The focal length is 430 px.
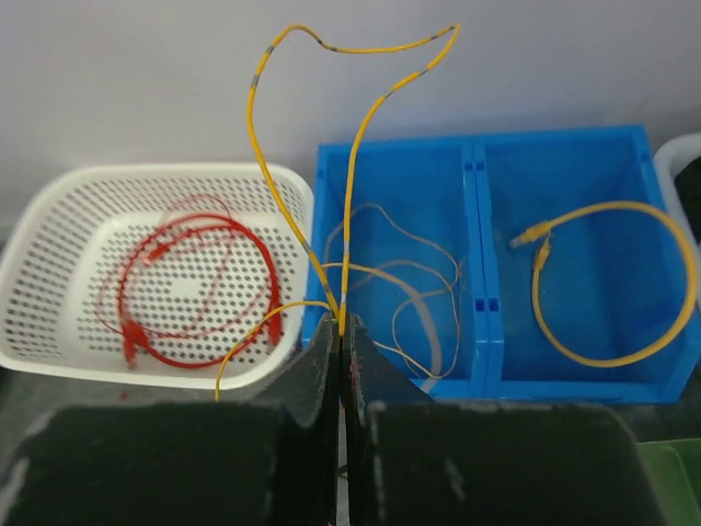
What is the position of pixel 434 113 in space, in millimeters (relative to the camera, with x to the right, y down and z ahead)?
(88, -154, 436)

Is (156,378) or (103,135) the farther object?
(103,135)

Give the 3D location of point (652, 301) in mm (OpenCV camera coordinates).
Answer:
(256, 32, 357)

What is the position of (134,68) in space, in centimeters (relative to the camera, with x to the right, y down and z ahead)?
(-19.3, -17.6, 38.2)

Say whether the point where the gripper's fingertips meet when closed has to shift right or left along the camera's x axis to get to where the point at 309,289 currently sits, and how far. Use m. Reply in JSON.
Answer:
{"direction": "left", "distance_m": 0.032}

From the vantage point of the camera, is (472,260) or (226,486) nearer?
(226,486)

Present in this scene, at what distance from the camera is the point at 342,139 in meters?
0.47

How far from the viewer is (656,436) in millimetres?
371

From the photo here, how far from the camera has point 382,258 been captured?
0.49m

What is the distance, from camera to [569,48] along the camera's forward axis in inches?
14.41

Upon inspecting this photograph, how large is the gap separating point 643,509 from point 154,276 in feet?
1.86

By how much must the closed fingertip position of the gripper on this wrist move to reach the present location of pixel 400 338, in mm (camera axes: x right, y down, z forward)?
(57, 58, 305)

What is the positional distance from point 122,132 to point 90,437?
1.656ft

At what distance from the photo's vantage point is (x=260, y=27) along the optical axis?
0.35m

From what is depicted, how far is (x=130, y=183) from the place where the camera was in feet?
1.70

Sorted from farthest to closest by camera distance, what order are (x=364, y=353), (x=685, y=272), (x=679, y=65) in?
(x=679, y=65) → (x=685, y=272) → (x=364, y=353)

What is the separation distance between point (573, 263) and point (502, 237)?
78 millimetres

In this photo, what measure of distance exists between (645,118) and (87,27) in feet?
1.76

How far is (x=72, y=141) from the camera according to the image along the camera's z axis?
46.9 cm

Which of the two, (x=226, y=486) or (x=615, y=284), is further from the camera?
(x=615, y=284)

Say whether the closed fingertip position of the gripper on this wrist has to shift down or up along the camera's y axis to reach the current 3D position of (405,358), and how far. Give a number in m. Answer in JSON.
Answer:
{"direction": "down", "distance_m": 0.077}

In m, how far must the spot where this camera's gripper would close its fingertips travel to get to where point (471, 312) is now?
0.23

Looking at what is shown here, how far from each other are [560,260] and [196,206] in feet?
1.43

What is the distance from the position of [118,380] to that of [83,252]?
237mm

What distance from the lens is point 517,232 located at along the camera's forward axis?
48.0 centimetres

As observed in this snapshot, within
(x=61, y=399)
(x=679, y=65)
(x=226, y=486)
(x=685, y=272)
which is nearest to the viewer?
(x=226, y=486)

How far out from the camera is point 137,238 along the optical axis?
0.56 metres
